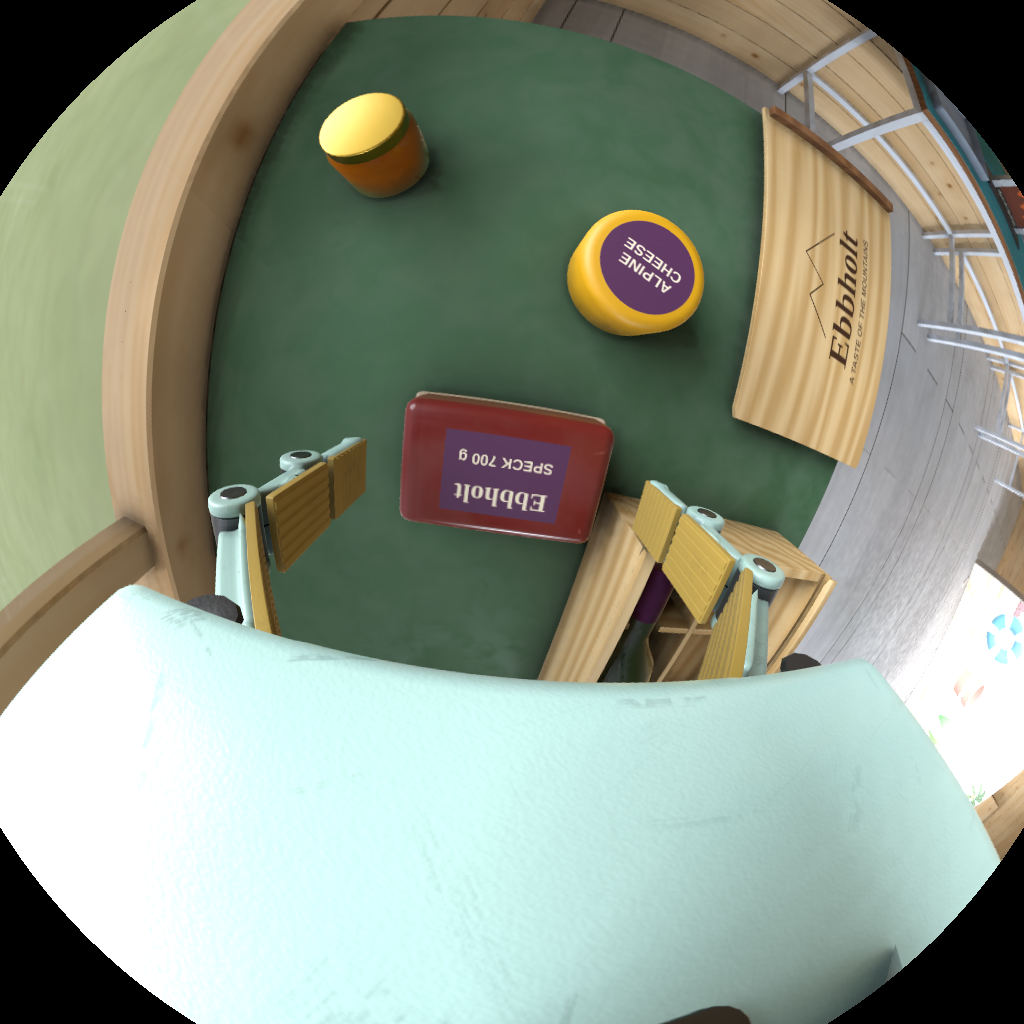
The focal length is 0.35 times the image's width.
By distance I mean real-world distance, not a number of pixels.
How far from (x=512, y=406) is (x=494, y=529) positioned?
8.5 centimetres

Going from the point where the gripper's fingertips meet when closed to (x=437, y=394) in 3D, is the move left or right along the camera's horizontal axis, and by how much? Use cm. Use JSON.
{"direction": "left", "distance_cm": 4.9}

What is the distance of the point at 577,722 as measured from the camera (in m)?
0.028

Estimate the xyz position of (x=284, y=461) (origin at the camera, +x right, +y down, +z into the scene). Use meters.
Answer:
(-0.102, -0.023, 0.140)

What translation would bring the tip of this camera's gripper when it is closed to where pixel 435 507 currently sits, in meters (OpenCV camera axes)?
(-0.048, 0.011, 0.043)

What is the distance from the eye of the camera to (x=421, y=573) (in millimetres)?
332

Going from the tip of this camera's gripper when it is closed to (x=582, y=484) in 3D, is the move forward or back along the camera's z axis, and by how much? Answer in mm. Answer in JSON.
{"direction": "forward", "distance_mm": 38}

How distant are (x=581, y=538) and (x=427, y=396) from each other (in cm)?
14.5

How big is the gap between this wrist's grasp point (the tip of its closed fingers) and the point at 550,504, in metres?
0.053

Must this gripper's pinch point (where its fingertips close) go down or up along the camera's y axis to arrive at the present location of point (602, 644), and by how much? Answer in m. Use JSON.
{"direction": "down", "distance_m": 0.108}

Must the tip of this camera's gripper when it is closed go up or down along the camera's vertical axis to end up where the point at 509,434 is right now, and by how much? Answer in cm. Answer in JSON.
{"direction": "up", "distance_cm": 3.5}

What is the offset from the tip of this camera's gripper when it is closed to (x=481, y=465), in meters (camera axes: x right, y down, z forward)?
(-0.016, -0.016, 0.031)

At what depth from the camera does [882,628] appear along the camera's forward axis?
163.5cm

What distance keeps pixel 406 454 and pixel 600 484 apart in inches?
5.14

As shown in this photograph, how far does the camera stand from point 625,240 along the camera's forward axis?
0.169m

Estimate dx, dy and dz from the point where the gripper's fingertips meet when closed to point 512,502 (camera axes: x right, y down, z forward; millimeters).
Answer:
(4, 7, 42)

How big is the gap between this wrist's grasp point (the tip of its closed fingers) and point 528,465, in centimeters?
3.9

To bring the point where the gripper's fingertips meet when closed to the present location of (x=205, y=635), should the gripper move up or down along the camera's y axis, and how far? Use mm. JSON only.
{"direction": "down", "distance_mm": 26}

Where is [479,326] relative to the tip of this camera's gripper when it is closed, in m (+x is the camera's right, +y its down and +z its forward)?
(-0.020, -0.125, 0.047)

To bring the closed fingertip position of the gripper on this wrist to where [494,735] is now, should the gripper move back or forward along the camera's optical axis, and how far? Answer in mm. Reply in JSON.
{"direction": "back", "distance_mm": 174}
